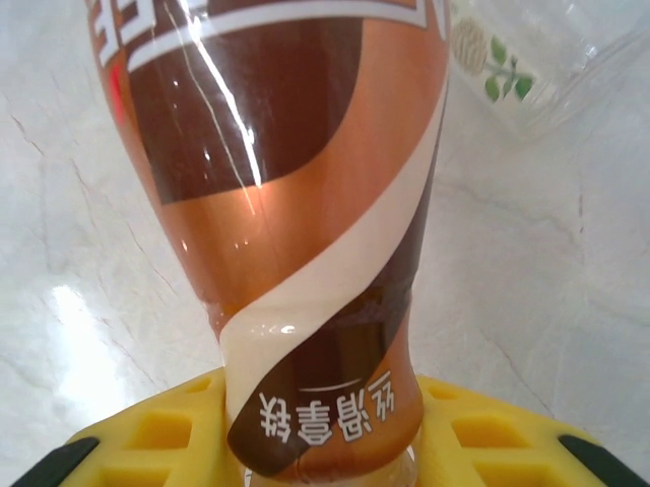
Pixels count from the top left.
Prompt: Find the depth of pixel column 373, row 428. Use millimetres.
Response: 64mm

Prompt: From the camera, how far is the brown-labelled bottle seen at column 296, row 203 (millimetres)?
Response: 56mm

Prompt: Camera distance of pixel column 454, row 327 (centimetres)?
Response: 16.9cm

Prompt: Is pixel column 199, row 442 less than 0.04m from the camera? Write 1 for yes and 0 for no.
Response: 0

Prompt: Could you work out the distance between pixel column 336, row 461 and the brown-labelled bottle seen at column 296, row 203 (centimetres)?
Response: 4.2cm

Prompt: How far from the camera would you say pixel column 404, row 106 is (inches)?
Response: 2.4in

